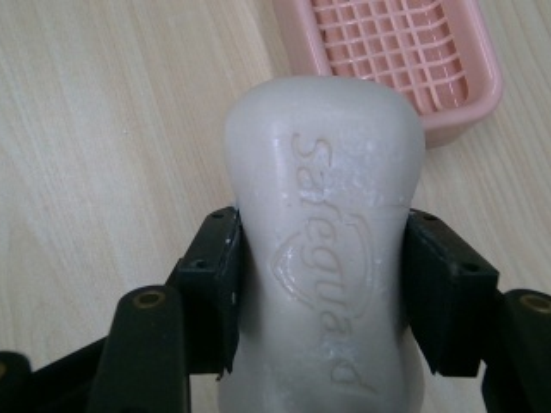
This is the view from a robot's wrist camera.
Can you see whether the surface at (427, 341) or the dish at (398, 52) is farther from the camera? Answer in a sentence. Ranking the surface at (427, 341) and the dish at (398, 52) by depth, the farther comes out as the dish at (398, 52).
